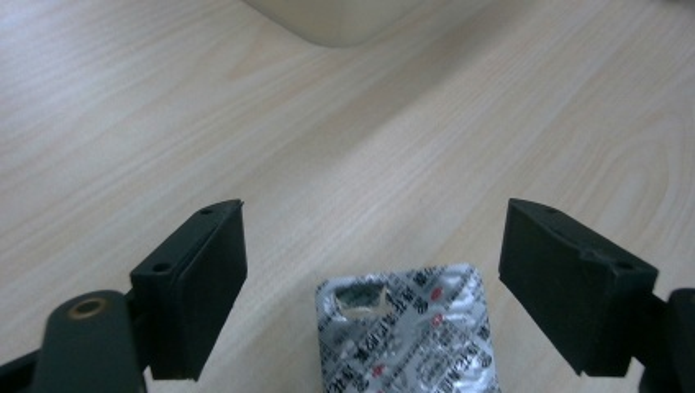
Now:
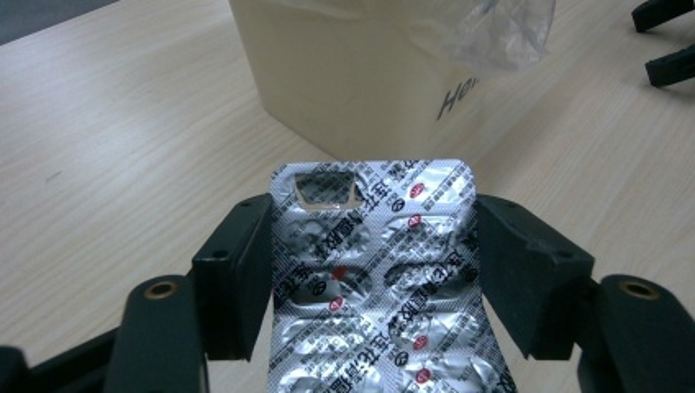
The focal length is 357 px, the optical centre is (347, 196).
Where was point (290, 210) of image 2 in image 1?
moved
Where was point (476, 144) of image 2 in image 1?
[440, 21]
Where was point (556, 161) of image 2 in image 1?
[526, 43]
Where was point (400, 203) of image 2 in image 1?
moved
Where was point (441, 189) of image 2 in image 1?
moved
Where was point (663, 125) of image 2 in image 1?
[644, 19]
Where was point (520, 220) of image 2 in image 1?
on the gripper
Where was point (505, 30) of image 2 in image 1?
out of view
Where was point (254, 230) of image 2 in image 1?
on the gripper
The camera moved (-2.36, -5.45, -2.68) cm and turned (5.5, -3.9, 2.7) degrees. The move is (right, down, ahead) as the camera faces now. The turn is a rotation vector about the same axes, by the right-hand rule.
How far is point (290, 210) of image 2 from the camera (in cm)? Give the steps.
Same point in image 1: it moved, so can't triangulate
Depth ≈ 9.8 cm
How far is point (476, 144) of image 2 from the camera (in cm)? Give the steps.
Same point in image 1: (440, 21)
Lens distortion: small
Corrected for the turn = (440, 21) rotated by (-5.5, 3.9, -2.7) degrees = (455, 54)
Disparity in y = 54 - 144 = -90 px
Pixels from centre = 54 - 196 = -142 px
Depth = (focal length * move down - pixels from centre * move ahead) / disparity = (357 * (-5.45) - (-142) * (-2.68)) / (-90) = (-1945.65 - 380.56) / (-90) = -2326.21 / (-90) = 25.8 cm
